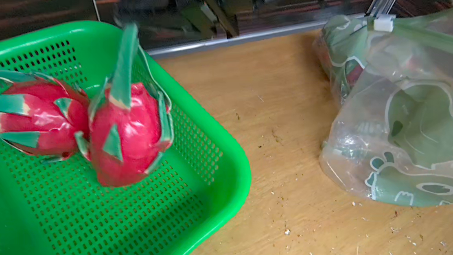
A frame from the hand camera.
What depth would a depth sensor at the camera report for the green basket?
About 321 mm.
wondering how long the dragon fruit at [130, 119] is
About 165 mm.
